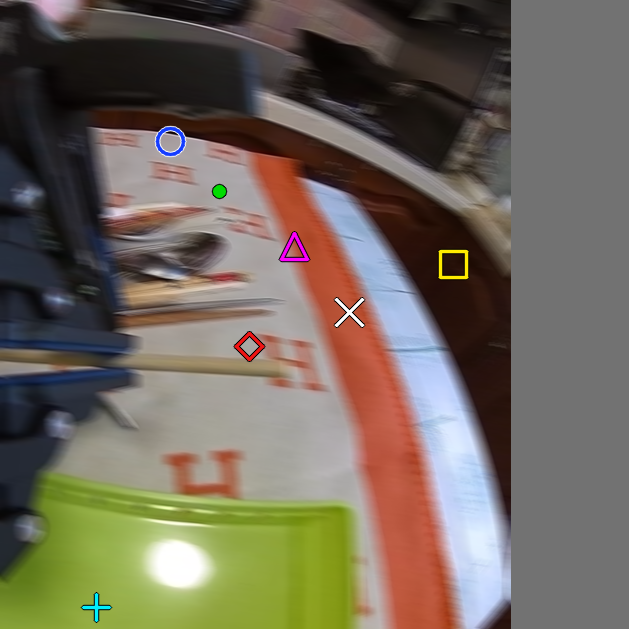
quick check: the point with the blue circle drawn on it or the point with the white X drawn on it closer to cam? It's the point with the white X drawn on it.
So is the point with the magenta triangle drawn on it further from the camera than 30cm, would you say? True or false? true
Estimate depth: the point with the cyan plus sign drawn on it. It's 10.4cm away.
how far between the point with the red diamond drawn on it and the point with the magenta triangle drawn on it About 16.0cm.
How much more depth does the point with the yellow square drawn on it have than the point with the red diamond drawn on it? 53.9cm, approximately.
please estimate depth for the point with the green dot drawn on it About 38.4cm.
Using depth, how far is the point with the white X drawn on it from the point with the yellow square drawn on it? Best guess: 64.8cm.
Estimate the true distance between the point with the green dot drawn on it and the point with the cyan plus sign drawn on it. Close to 40.3cm.
